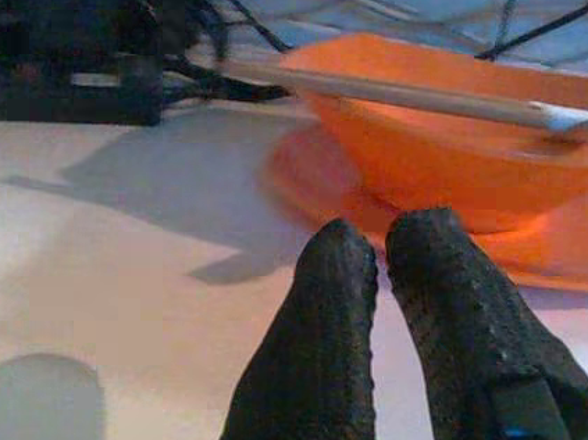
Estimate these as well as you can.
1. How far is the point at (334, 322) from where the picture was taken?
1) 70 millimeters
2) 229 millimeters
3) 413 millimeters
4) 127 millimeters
1) 70 millimeters
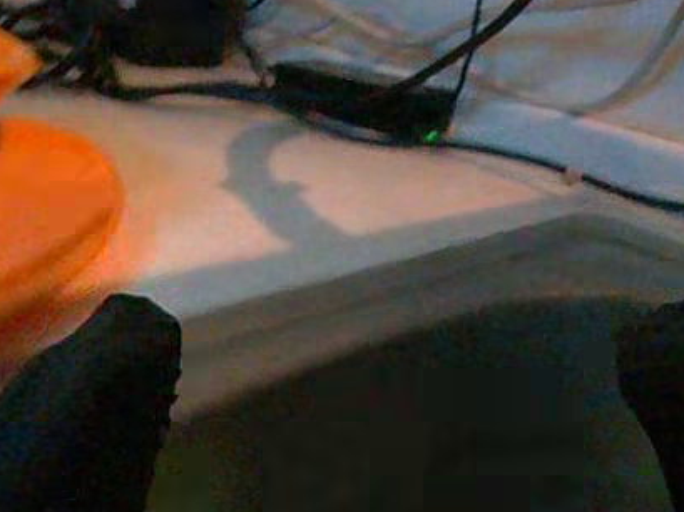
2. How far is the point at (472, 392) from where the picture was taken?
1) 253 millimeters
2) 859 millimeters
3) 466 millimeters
1) 253 millimeters
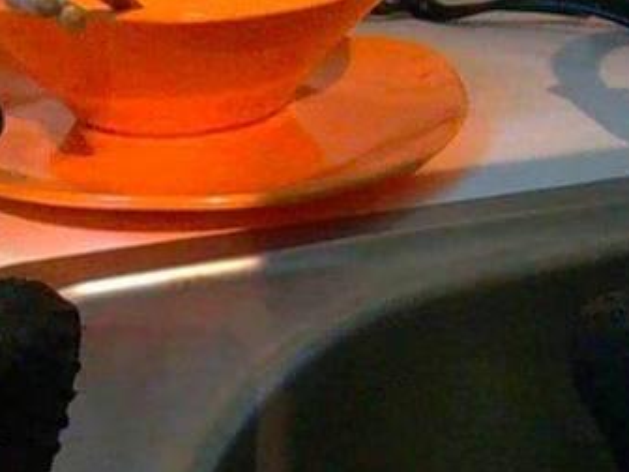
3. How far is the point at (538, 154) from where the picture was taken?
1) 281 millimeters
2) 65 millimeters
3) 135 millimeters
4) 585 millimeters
1) 281 millimeters
